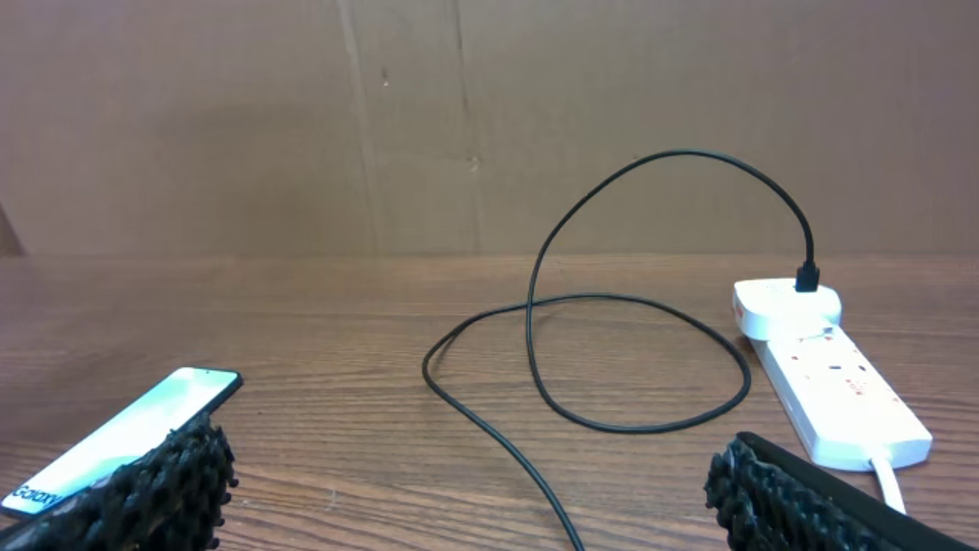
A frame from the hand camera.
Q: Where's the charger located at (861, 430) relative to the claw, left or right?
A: Right
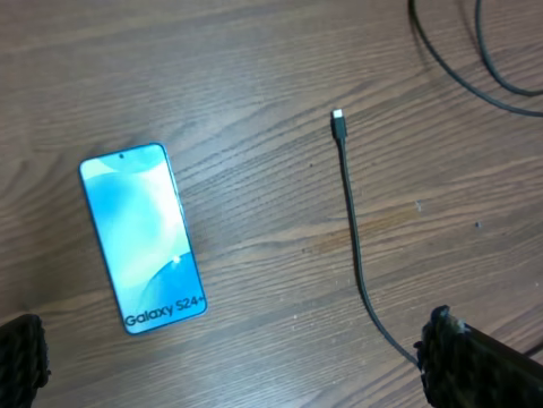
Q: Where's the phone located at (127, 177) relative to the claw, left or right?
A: Left
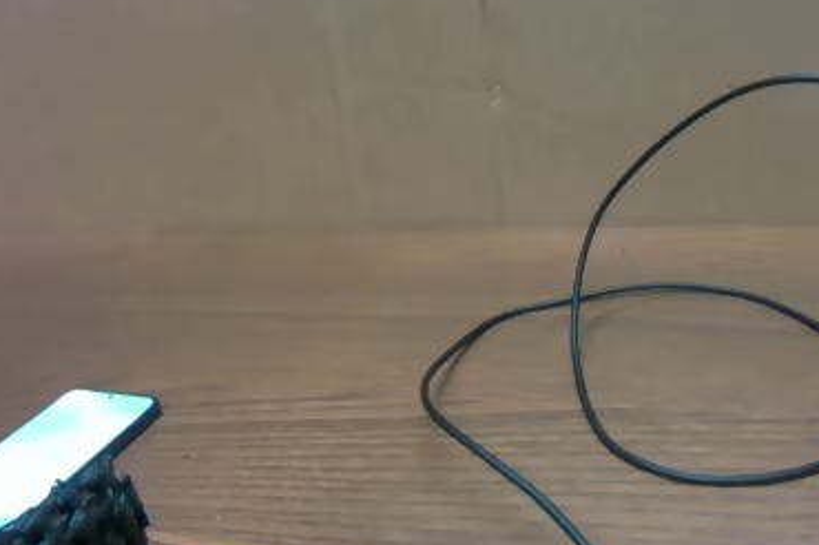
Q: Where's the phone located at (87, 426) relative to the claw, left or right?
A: Left
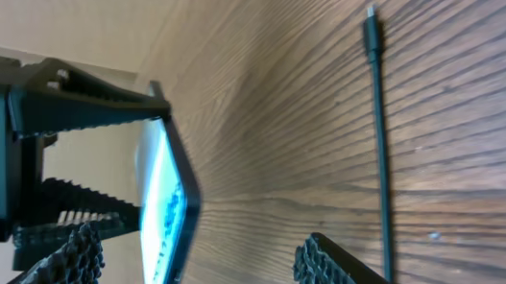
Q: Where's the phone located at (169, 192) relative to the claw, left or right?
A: Left
